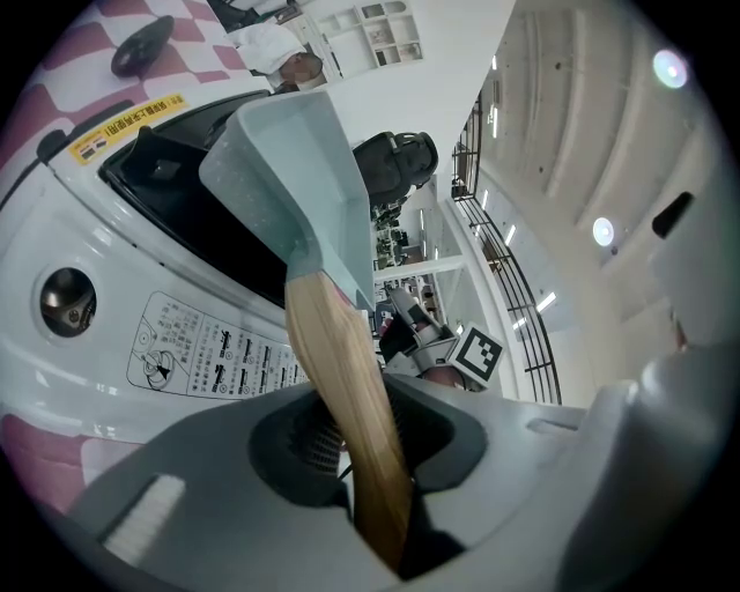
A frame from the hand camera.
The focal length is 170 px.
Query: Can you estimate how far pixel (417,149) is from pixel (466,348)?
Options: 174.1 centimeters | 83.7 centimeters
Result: 83.7 centimeters
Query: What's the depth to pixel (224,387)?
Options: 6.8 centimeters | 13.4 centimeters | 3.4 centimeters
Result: 6.8 centimeters
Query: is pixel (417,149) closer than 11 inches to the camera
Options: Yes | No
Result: No
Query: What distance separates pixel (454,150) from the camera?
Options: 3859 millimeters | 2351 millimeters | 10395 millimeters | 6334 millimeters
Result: 3859 millimeters
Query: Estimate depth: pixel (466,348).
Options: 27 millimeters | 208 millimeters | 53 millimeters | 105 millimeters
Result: 208 millimeters
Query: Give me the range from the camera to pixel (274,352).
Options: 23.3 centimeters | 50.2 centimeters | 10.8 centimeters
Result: 10.8 centimeters
